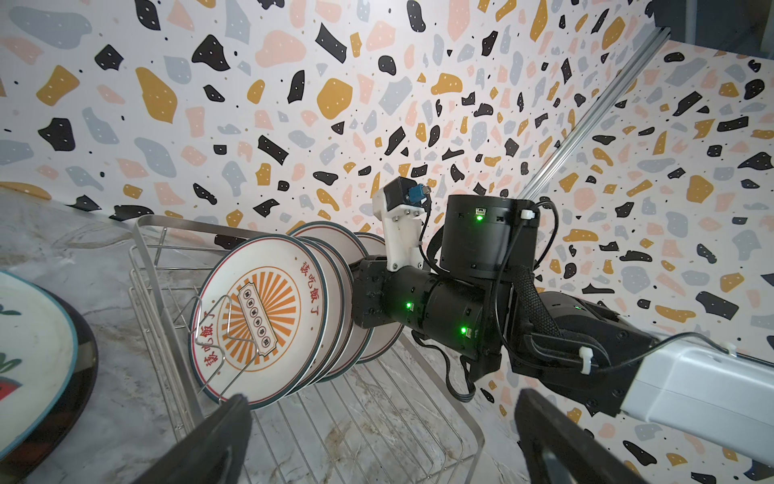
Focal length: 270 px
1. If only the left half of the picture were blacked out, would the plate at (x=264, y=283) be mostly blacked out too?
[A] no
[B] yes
[B] yes
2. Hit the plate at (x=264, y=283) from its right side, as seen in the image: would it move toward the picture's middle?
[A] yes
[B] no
[B] no
